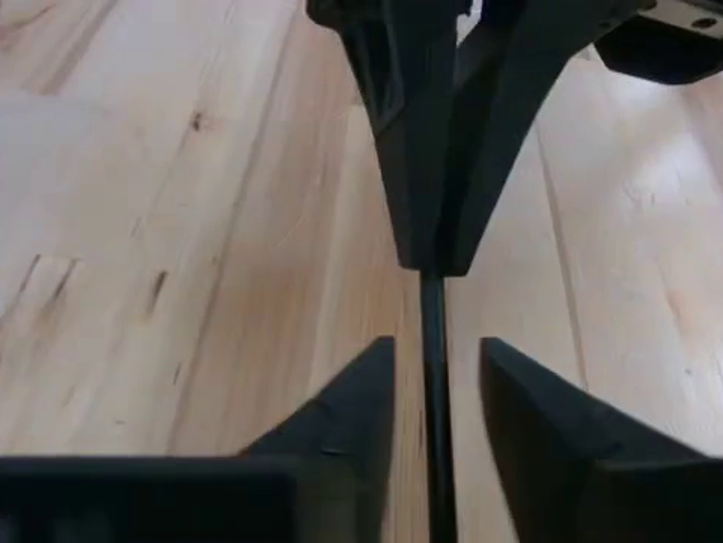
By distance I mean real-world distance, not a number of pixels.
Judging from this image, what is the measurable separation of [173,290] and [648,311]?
0.549ft

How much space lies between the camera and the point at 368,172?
0.20 meters

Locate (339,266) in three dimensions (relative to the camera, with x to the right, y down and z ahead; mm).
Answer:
(-7, -2, 169)

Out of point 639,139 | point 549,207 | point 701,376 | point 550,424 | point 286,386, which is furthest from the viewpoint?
point 639,139

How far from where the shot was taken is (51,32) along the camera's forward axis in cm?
21.5

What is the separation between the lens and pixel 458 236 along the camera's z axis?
0.11m

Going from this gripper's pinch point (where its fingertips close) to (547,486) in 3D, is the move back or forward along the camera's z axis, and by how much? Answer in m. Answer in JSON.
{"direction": "back", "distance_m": 0.039}

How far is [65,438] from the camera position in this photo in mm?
128

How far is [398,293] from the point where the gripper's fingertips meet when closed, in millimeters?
59

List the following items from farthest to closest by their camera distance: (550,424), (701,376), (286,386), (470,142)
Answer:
1. (701,376)
2. (286,386)
3. (470,142)
4. (550,424)

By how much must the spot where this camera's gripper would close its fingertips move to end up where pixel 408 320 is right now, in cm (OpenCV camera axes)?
(-0.2, -0.4, 5.2)

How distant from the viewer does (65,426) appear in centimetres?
13.0

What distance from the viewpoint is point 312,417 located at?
0.07m

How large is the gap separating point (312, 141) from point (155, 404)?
0.12 m

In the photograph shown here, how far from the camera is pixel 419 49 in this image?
0.10 m

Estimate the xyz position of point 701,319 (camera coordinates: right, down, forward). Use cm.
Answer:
(13.1, 1.8, 17.7)

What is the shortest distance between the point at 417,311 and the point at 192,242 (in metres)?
0.08

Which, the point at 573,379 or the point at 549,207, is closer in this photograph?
the point at 573,379

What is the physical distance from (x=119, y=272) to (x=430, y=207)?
103 millimetres

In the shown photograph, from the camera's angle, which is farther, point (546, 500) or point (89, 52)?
point (89, 52)

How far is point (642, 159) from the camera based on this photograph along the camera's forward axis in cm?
22.7

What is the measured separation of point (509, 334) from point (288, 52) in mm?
166

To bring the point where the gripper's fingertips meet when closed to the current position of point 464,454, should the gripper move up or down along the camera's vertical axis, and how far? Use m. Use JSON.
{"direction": "down", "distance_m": 0.033}

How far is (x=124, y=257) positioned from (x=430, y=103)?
0.364ft

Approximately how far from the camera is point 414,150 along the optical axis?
104 mm

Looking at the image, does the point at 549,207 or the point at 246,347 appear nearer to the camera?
the point at 246,347

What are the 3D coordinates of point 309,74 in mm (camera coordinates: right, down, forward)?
(-23, -90, 225)
